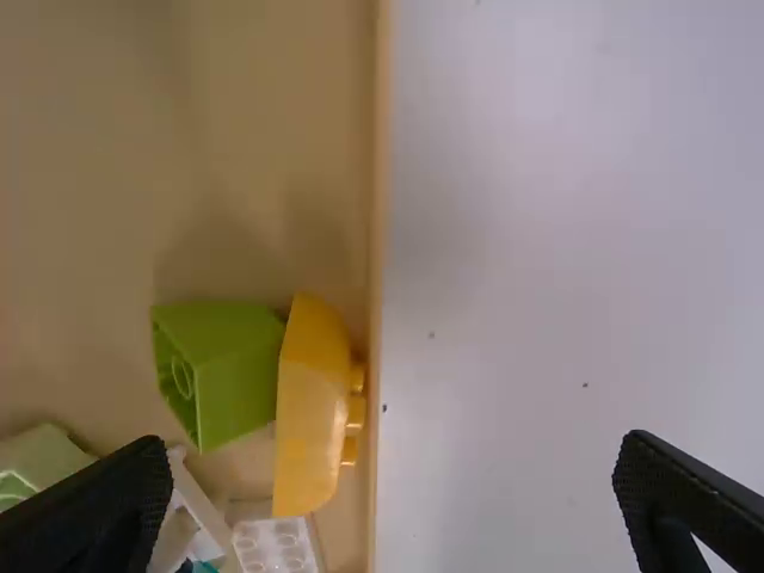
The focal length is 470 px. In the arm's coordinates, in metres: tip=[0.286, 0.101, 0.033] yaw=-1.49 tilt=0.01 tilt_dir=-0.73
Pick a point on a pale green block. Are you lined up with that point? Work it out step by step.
Pale green block: pixel (42, 463)
Spot straight below the gripper: (392, 313)
Error right in the picture ≈ -0.112 m
Error up in the picture ≈ -0.041 m
Picture right, in the arm's axes = (cos(yaw), sin(yaw)) = (cos(-1.49), sin(-1.49)) = (0.081, -0.997)
Picture up, in the arm's axes = (-sin(yaw), cos(yaw)) = (0.997, 0.081)
Move = error right * picture right + error up * picture up = -0.112 * (0.081, -0.997) + (-0.041) * (0.997, 0.081) = (-0.050, 0.108) m
Goal = tip + move = (0.286, 0.101) + (-0.050, 0.108) = (0.236, 0.209) m
Length of the move = sqrt((-0.050)^2 + 0.108^2) = 0.119 m
Lined up (within 0.02 m)? 0.119 >= 0.02, so no
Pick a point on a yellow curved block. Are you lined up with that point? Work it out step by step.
Yellow curved block: pixel (312, 412)
Spot straight below the gripper: (392, 313)
Error right in the picture ≈ -0.022 m
Error up in the picture ≈ -0.012 m
Picture right, in the arm's axes = (cos(yaw), sin(yaw)) = (cos(-1.49), sin(-1.49)) = (0.081, -0.997)
Picture up, in the arm's axes = (-sin(yaw), cos(yaw)) = (0.997, 0.081)
Move = error right * picture right + error up * picture up = -0.022 * (0.081, -0.997) + (-0.012) * (0.997, 0.081) = (-0.014, 0.021) m
Goal = tip + move = (0.286, 0.101) + (-0.014, 0.021) = (0.272, 0.122) m
Length of the move = sqrt((-0.014)^2 + 0.021^2) = 0.025 m
Lined up (within 0.02 m)? 0.025 >= 0.02, so no
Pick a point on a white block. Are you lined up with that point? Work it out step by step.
White block: pixel (272, 548)
Spot straight below the gripper: (392, 313)
Error right in the picture ≈ -0.050 m
Error up in the picture ≈ -0.107 m
Picture right, in the arm's axes = (cos(yaw), sin(yaw)) = (cos(-1.49), sin(-1.49)) = (0.081, -0.997)
Picture up, in the arm's axes = (-sin(yaw), cos(yaw)) = (0.997, 0.081)
Move = error right * picture right + error up * picture up = -0.050 * (0.081, -0.997) + (-0.107) * (0.997, 0.081) = (-0.111, 0.041) m
Goal = tip + move = (0.286, 0.101) + (-0.111, 0.041) = (0.175, 0.142) m
Length of the move = sqrt((-0.111)^2 + 0.041^2) = 0.118 m
Lined up (within 0.02 m)? 0.118 >= 0.02, so no
